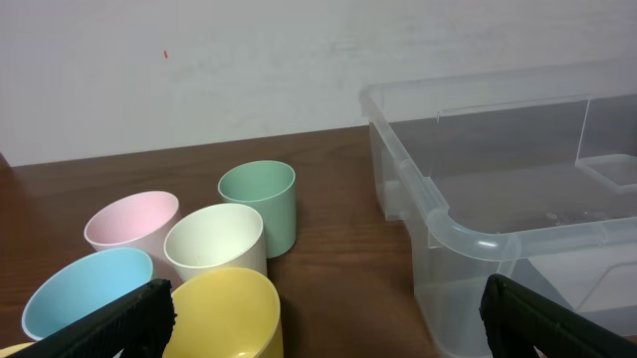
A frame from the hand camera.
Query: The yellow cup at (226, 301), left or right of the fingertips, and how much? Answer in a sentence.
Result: The left-right offset of the yellow cup at (226, 301) with respect to the end effector is 7 centimetres left.
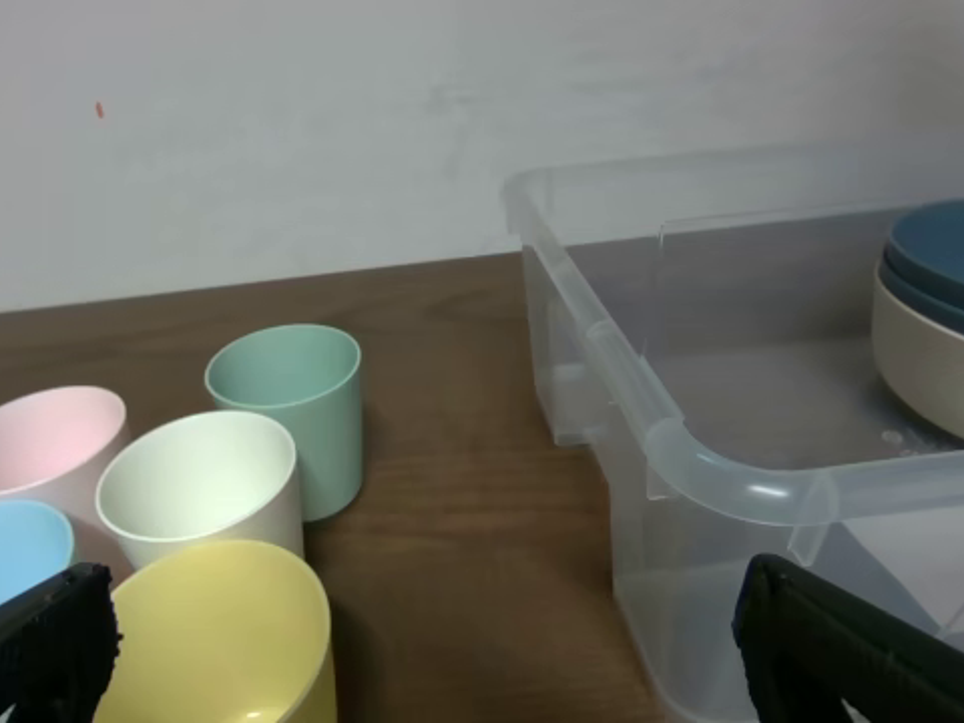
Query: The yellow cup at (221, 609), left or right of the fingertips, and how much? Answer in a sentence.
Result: The left-right offset of the yellow cup at (221, 609) with respect to the end effector is 7 centimetres left.
